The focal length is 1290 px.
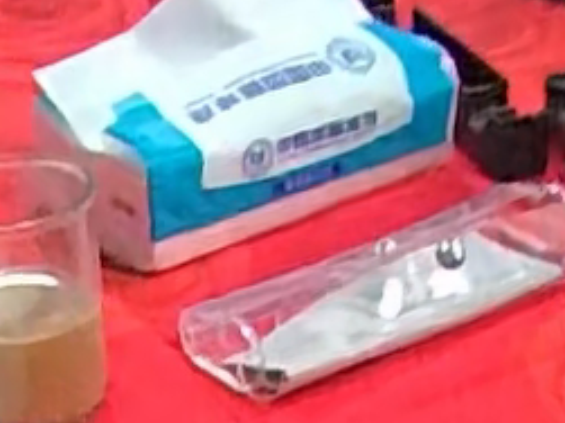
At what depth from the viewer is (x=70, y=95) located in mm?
506

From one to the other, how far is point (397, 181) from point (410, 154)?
0.01 meters

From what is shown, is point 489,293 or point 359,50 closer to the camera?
point 489,293

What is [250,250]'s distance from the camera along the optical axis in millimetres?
507

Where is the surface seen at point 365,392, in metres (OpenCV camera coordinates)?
(0.026, 0.058, 0.415)

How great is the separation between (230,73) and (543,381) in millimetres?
173

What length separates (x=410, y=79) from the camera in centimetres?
53.6

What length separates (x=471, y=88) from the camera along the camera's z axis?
557 mm

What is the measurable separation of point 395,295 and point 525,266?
0.191ft

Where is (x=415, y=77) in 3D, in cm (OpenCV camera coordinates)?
(5.3, -5.4, 53.8)

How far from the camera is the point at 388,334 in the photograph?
1.436 ft

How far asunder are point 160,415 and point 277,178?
0.13 meters

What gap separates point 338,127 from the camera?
515mm

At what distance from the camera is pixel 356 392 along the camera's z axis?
416 millimetres

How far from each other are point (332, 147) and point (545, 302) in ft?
0.35

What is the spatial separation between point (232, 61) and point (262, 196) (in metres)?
0.05

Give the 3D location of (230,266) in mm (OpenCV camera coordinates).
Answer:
(-20, 21, 504)

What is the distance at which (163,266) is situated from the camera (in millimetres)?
489

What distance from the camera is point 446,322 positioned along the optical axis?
446 millimetres
